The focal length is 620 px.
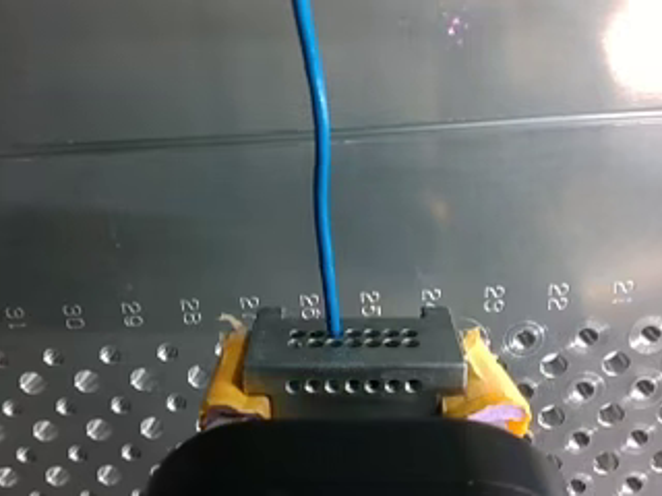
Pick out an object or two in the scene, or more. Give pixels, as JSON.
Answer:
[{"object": "cable", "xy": [323, 174]}]

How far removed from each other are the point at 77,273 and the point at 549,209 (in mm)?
152

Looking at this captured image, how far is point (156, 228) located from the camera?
0.20m

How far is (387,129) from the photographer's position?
18.4 centimetres

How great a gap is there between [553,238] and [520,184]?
0.81 inches

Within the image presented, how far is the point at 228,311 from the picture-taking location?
0.21 metres

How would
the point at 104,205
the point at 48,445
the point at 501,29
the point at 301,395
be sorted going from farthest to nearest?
the point at 48,445
the point at 104,205
the point at 501,29
the point at 301,395

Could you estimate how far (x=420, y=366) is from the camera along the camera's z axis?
0.11 metres

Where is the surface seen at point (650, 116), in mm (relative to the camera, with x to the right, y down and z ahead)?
(91, -37, 178)

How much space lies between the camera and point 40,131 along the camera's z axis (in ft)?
0.63

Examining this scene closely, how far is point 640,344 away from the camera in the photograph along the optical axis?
0.20 metres

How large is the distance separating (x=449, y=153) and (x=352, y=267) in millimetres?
47

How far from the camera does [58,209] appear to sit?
7.83 inches

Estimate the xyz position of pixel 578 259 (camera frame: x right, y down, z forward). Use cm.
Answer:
(7.7, 0.4, 19.3)

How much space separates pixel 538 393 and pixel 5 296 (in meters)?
0.18

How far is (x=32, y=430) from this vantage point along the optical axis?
227 mm

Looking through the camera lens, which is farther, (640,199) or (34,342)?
(34,342)
